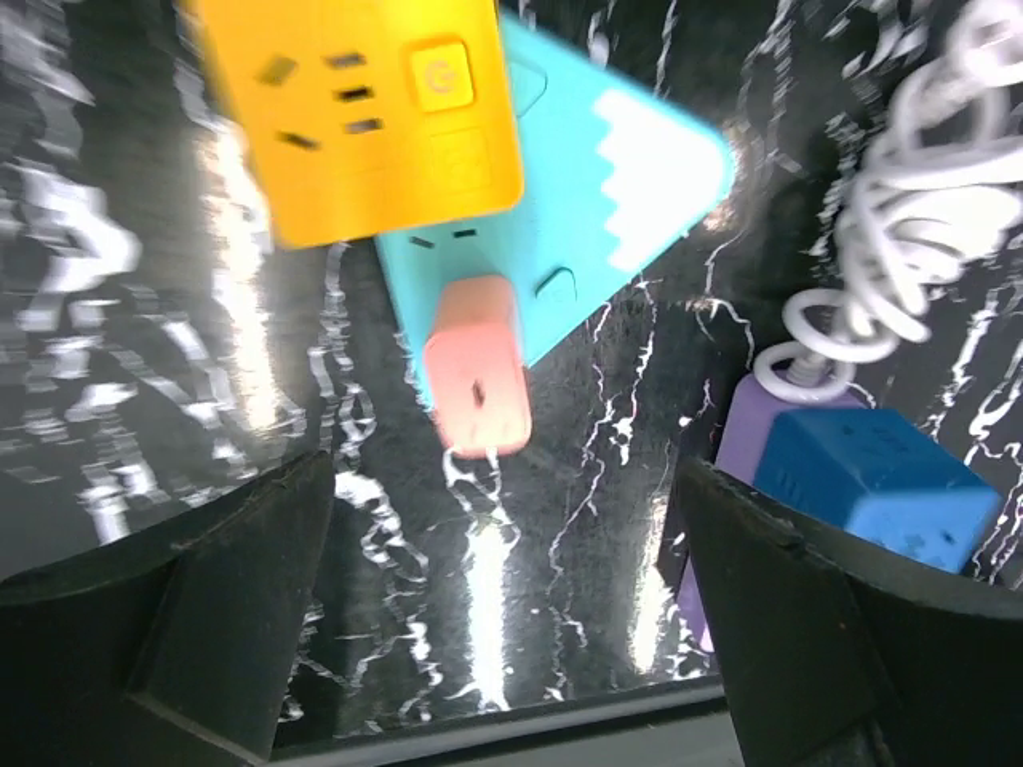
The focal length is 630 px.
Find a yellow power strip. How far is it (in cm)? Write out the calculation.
Position in the image: (371, 104)
Endpoints: (242, 125), (505, 78)
Span in pixels = √((505 − 242)² + (125 − 78)²) = 267 px
Real span ≈ 5.6 cm
Depth = focal length × real span ÷ span in pixels = 630 × 5.6 ÷ 267 = 13.2 cm
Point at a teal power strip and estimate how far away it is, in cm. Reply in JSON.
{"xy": [627, 168], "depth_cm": 19.2}
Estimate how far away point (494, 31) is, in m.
0.12
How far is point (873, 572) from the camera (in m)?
0.08
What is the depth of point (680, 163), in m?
0.19
